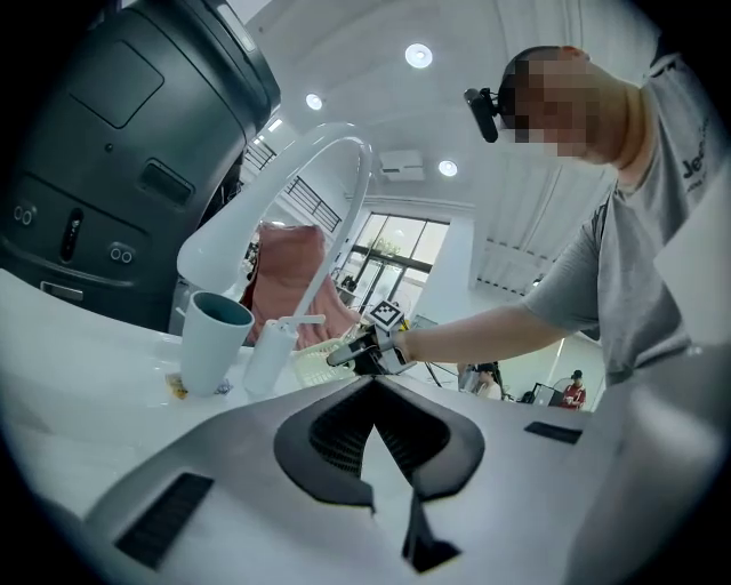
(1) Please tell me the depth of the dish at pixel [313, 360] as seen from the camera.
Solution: 0.33 meters.
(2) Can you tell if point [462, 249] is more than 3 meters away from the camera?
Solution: Yes.
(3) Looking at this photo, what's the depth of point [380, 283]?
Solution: 6.08 meters.
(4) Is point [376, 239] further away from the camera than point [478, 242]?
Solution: Yes.
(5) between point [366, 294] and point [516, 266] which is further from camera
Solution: Point [366, 294].
